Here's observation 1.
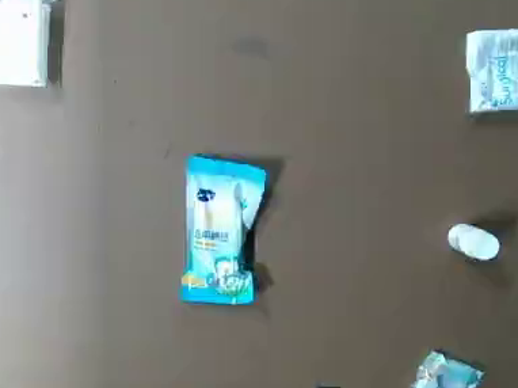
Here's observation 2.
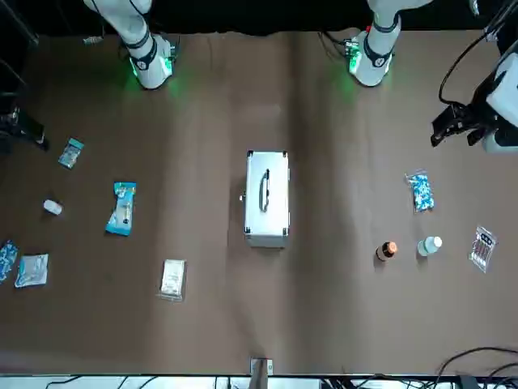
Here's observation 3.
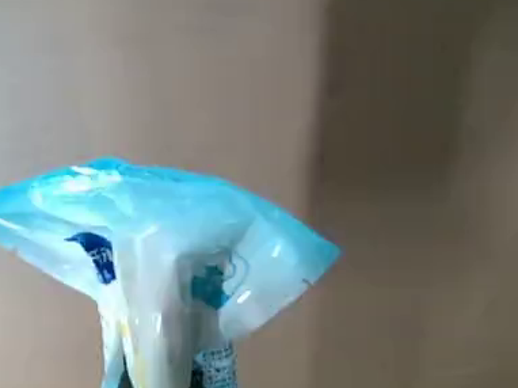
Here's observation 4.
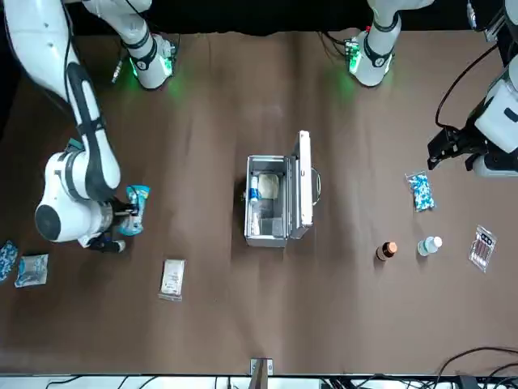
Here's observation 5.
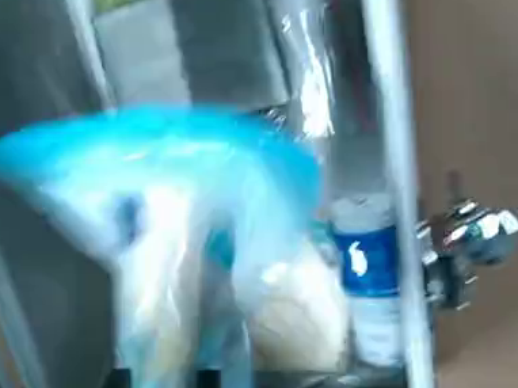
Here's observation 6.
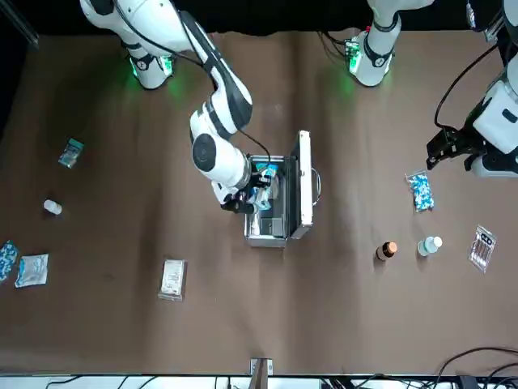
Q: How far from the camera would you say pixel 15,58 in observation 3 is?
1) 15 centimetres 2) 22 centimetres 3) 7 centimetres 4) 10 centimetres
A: 2
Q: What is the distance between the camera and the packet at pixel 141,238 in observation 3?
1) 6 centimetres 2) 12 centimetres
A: 2
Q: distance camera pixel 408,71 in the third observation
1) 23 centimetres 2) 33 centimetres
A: 1
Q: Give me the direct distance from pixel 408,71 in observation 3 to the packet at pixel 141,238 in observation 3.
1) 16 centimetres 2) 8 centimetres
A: 1
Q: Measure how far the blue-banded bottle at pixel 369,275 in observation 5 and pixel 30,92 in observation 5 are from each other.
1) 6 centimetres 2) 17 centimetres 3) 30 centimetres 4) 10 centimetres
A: 2
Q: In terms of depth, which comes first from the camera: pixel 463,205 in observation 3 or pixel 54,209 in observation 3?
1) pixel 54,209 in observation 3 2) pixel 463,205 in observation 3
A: 1
